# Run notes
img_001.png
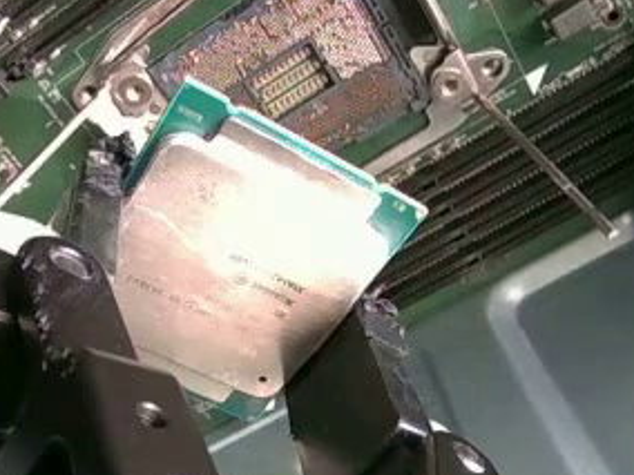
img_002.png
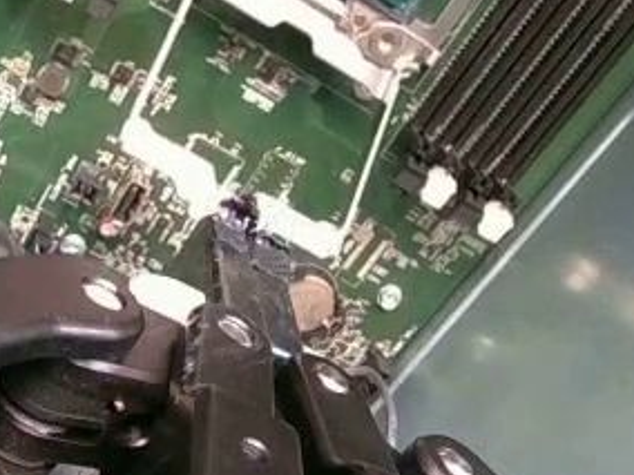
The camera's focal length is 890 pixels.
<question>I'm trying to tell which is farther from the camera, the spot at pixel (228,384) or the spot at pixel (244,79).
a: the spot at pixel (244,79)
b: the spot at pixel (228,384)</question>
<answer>a</answer>
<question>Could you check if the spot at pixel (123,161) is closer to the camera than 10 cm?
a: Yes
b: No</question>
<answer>b</answer>
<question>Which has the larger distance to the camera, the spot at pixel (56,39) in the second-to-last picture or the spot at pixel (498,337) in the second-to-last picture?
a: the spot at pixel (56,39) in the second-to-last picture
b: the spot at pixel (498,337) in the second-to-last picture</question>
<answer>b</answer>
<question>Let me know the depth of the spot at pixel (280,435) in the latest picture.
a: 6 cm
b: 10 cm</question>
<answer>b</answer>
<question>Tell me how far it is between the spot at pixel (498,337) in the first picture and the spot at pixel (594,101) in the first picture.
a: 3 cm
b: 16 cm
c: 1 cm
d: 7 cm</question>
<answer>d</answer>
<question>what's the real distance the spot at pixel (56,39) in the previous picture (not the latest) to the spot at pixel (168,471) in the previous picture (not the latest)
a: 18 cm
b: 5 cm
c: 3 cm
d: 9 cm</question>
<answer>a</answer>
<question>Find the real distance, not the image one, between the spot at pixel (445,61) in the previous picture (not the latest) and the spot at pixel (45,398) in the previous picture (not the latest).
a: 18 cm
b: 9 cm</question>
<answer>a</answer>
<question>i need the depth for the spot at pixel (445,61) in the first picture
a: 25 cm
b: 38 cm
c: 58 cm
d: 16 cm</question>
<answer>a</answer>
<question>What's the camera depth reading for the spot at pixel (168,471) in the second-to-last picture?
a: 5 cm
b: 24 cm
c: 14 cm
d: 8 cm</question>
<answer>d</answer>
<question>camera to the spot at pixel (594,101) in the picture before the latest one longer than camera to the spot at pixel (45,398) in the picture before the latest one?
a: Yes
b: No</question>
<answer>a</answer>
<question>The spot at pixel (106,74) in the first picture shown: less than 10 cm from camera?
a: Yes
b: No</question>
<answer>b</answer>
